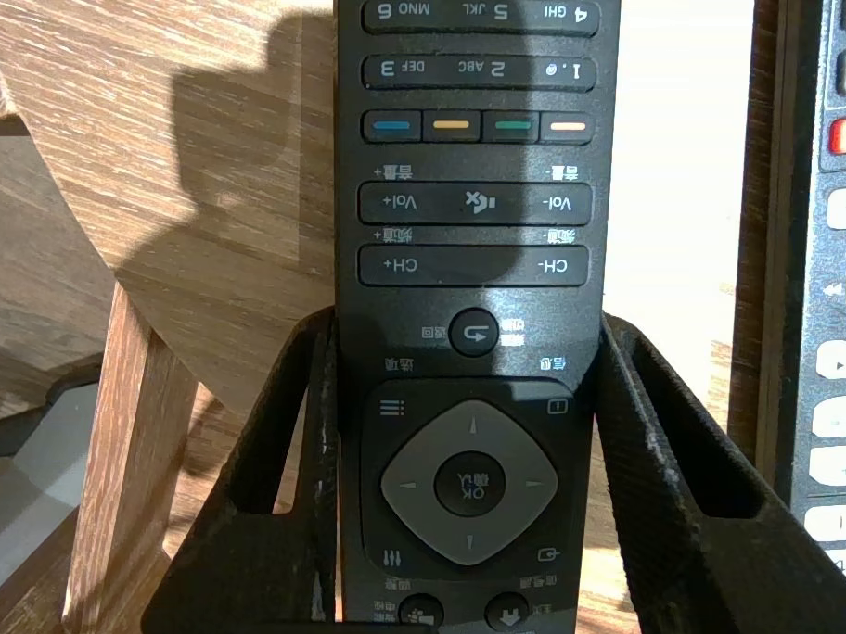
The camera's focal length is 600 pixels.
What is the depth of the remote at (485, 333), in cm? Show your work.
True span ~ 4.2 cm
Opposite edges: (338, 332), (598, 334)
Span in pixels = sqrt((598 - 338)**2 + (334 - 332)**2) = 260 px
Distance = focal length * true span / span in pixels = 600 * 4.2 / 260 = 9.7 cm
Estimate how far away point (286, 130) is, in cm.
13.8
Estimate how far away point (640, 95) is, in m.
0.123
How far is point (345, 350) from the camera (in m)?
0.098
